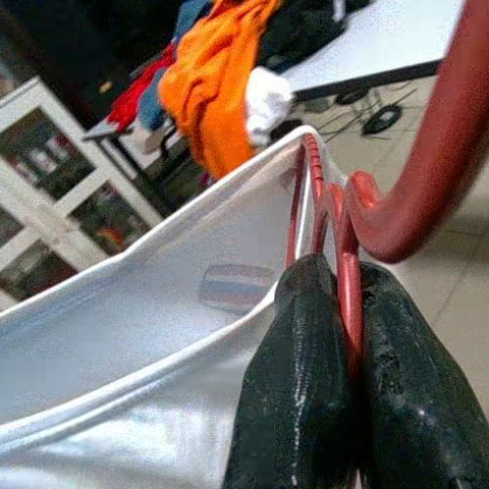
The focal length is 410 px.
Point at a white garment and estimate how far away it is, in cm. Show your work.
Pixel: (269, 96)
Opposite edges: (254, 146), (275, 73)
Apparent size = √((275 − 254)² + (146 − 73)²) = 76 px
Physical size ≈ 12.6 cm
Distance from the camera = focal length × physical size / apparent size = 410 × 12.6 / 76 = 68.0 cm
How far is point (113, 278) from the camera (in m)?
0.203
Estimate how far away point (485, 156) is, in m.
0.061
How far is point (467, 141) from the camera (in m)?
0.060
